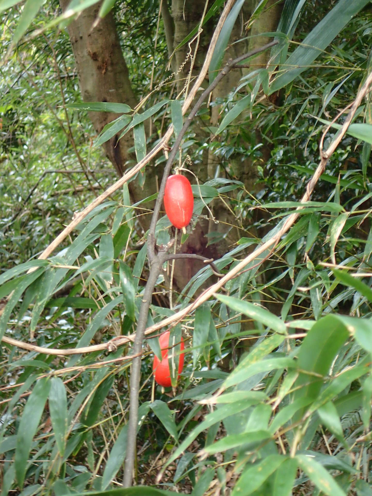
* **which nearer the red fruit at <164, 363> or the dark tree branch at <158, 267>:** The dark tree branch
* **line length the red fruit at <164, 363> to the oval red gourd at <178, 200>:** 0.207 metres
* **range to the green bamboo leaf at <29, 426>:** 0.757 metres
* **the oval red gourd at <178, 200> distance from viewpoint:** 0.796 metres
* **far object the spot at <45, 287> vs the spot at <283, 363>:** The spot at <45, 287>
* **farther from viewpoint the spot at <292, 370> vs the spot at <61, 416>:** The spot at <61, 416>
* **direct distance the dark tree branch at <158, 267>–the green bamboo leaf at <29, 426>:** 0.225 metres
